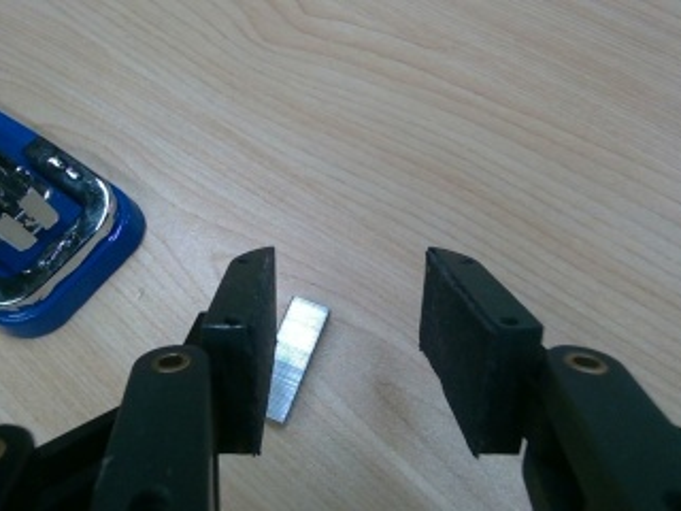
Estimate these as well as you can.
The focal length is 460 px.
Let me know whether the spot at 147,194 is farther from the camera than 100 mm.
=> yes
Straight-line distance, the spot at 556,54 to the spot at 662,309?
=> roughly 115 mm
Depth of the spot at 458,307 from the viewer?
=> roughly 82 mm
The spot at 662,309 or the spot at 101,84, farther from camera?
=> the spot at 101,84
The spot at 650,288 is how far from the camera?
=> roughly 155 mm
